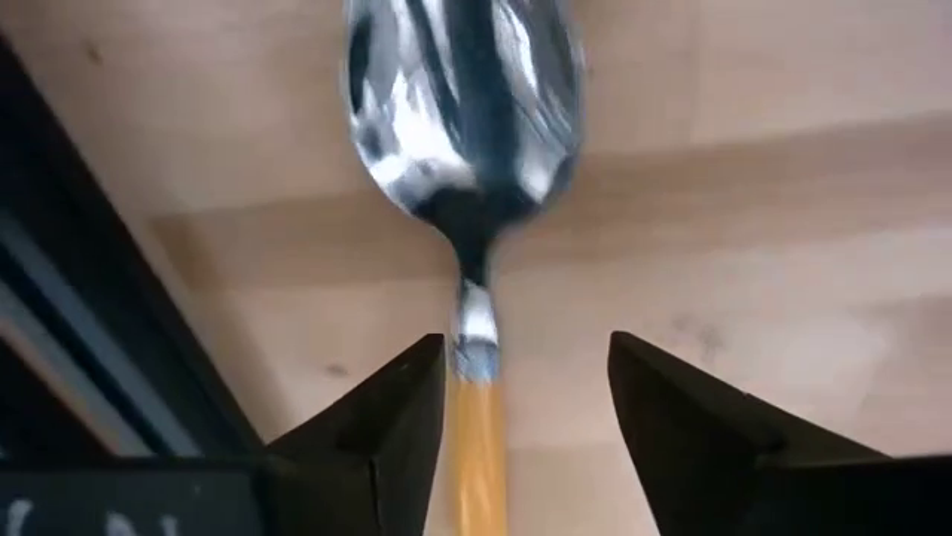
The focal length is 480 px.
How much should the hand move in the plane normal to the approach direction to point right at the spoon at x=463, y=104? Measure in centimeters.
Left by 1.3 cm and up by 5.4 cm
